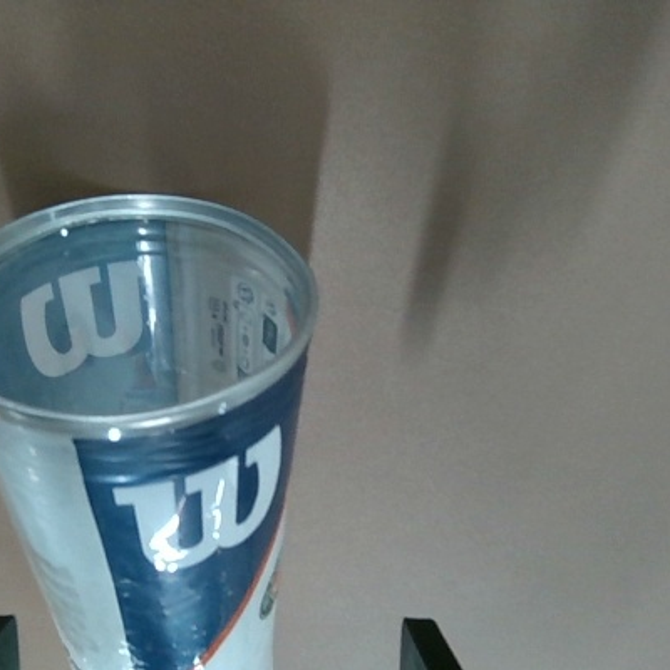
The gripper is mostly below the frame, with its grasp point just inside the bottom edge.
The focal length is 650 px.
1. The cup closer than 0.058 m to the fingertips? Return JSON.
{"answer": false}
